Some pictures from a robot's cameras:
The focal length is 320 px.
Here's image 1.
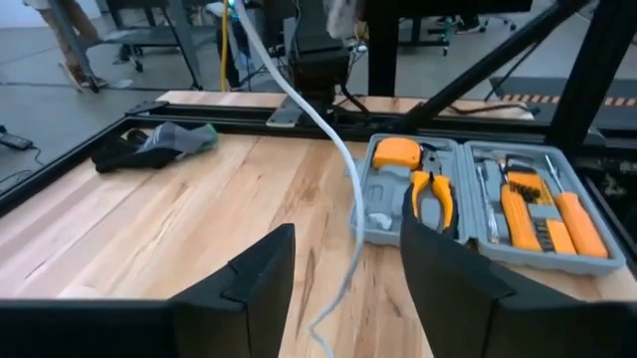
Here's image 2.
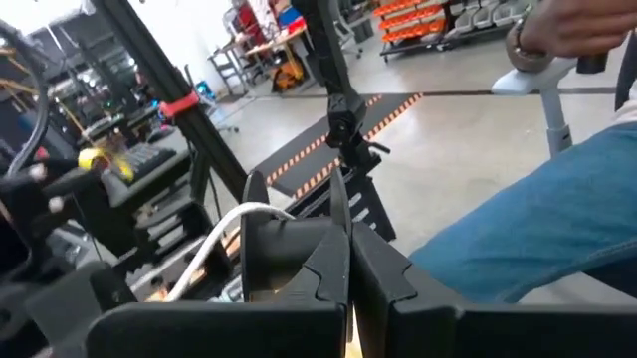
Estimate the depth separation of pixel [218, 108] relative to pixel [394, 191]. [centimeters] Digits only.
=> 367.6
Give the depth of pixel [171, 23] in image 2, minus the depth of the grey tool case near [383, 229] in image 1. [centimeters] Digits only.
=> 458.8
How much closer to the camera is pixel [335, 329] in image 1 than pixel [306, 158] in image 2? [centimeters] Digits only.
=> 238.7
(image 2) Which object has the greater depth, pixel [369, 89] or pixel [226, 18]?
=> pixel [226, 18]
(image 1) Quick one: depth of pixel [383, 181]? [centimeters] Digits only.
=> 41.2
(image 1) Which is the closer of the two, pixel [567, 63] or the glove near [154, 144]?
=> glove near [154, 144]
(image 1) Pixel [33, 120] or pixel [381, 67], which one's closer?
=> pixel [381, 67]
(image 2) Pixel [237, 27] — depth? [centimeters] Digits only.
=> 544.5
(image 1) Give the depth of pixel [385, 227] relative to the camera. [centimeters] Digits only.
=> 34.6
